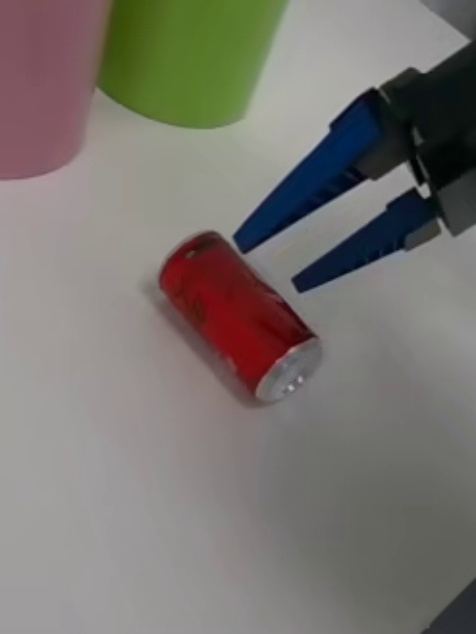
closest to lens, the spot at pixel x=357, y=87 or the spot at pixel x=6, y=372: The spot at pixel x=6, y=372.
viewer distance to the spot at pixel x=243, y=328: 0.446 m.
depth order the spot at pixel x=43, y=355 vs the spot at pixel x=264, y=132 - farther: The spot at pixel x=264, y=132.
